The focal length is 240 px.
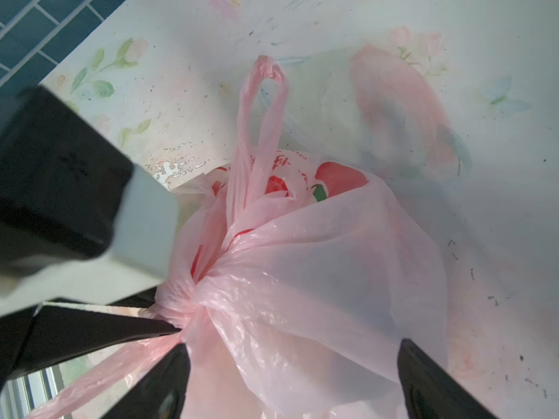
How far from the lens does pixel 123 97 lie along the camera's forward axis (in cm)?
38.9

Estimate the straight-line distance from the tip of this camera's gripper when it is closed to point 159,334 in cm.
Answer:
10.6

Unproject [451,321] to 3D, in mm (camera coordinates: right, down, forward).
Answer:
(157, 96, 204)

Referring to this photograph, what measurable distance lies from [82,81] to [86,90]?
0.91 inches

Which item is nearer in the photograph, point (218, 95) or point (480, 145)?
point (480, 145)

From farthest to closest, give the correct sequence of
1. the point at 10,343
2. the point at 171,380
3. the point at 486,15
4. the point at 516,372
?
the point at 486,15 → the point at 516,372 → the point at 10,343 → the point at 171,380

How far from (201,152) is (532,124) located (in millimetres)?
365

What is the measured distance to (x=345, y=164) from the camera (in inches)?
10.40

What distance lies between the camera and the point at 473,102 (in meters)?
0.242

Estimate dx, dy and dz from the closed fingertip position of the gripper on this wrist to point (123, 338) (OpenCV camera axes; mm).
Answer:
(-94, 17, 47)

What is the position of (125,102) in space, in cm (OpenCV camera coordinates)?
(-23.9, -15.6, 38.5)

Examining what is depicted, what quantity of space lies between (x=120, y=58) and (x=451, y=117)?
0.494 metres

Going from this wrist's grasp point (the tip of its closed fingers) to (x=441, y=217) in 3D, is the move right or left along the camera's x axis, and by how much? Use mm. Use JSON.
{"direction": "right", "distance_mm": 157}

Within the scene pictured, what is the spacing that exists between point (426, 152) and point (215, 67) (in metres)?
0.301

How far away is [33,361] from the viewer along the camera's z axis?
0.118m

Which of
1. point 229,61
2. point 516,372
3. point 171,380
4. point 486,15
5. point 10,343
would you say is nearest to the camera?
point 171,380

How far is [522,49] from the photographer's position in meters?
0.241

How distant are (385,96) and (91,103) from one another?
1.481 feet

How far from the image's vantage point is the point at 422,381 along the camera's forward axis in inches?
2.79

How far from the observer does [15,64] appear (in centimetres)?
47.2

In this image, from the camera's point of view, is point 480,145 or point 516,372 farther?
point 480,145

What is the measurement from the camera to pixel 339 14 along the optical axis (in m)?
0.312

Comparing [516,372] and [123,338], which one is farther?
[516,372]

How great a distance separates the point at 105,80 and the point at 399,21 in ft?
1.465

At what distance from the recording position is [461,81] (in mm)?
250

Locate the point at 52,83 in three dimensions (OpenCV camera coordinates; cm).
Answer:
(-40.1, -20.8, 44.4)

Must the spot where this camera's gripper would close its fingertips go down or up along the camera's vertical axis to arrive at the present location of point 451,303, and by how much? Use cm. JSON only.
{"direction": "down", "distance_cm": 2.7}
